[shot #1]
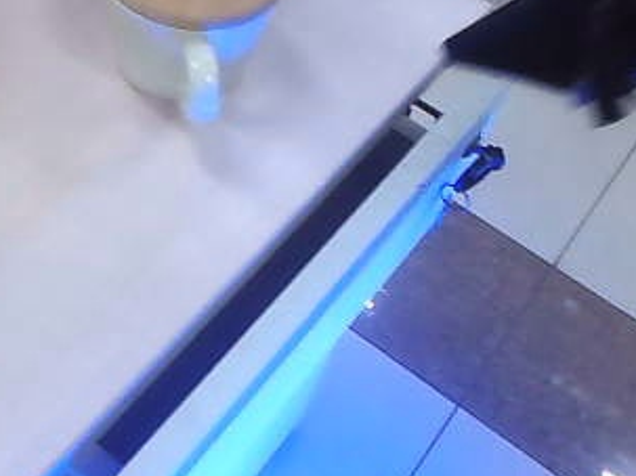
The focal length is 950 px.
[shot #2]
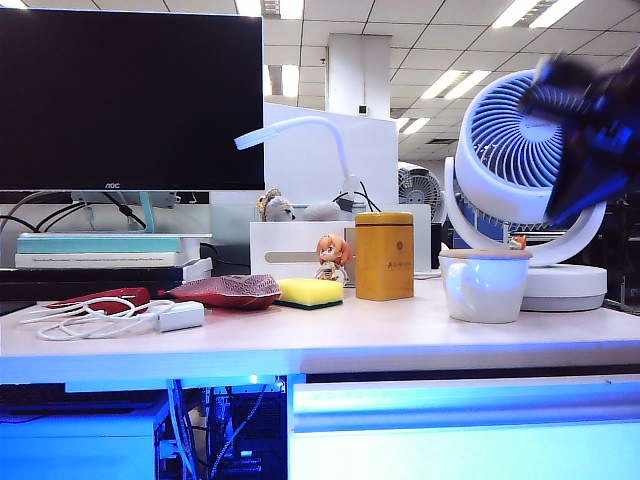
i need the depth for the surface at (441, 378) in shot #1 53.3 inches, roughly.
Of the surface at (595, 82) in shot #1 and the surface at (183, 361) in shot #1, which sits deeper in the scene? The surface at (183, 361) in shot #1, it's more distant.
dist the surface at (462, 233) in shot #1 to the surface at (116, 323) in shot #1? They're about 42.4 inches apart.
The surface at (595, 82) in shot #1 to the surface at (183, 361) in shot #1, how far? Around 9.9 inches.
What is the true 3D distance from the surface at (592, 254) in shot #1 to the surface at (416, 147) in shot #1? I get 40.0 inches.
